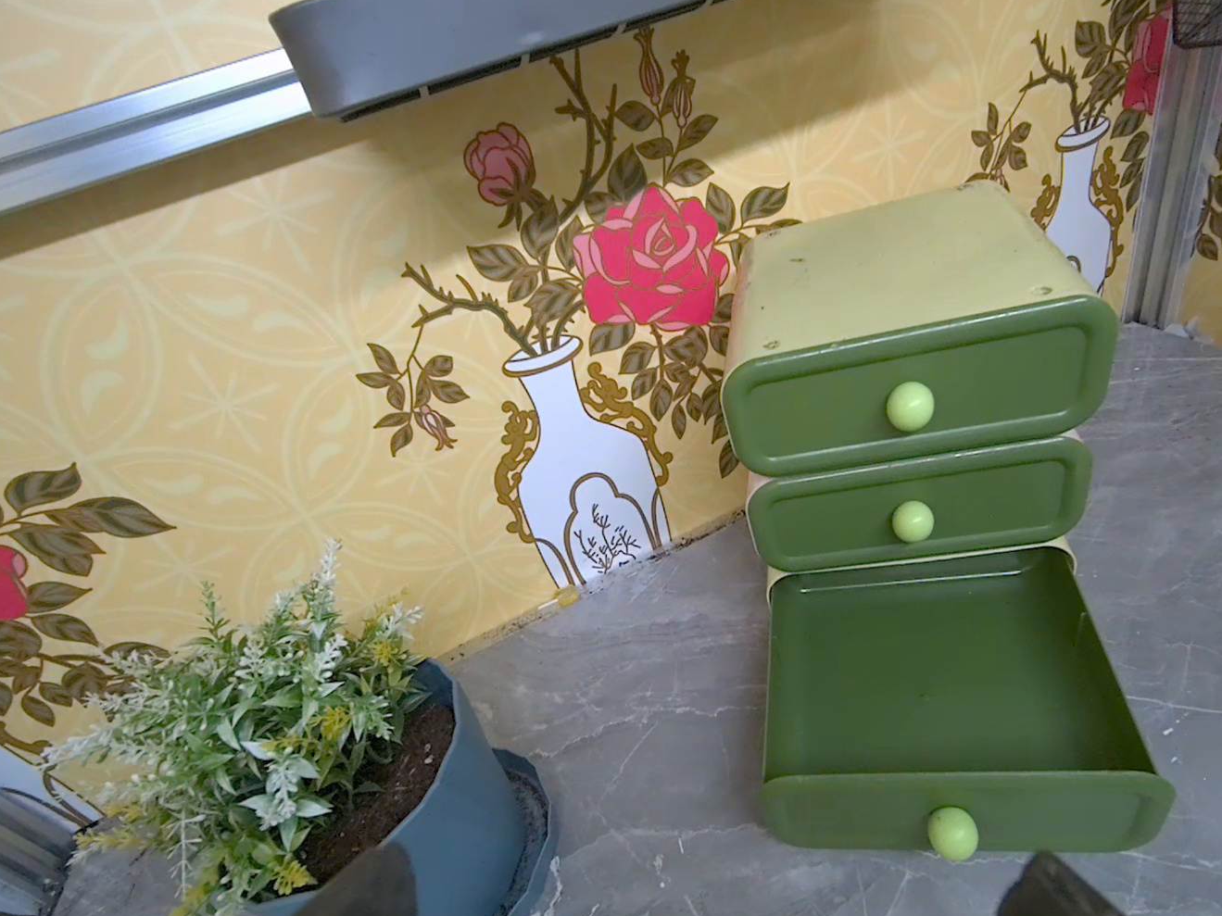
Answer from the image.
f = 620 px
Input: To get the potted plant near <299, 745> sliding away from the round light green knob near <948, 825>, which side of it do I hit, left or right, camera view?
Output: Right.
Input: Sorting detections by x ascending, would the green drawer near <998, 494> come after or before an object sitting exactly at the image centre?
Output: After.
Input: Suppose the potted plant near <299, 745> and the round light green knob near <948, 825> swapped spots. In the image, which side of the potted plant near <299, 745> would the round light green knob near <948, 825> then be on: left or right?
Output: Left.
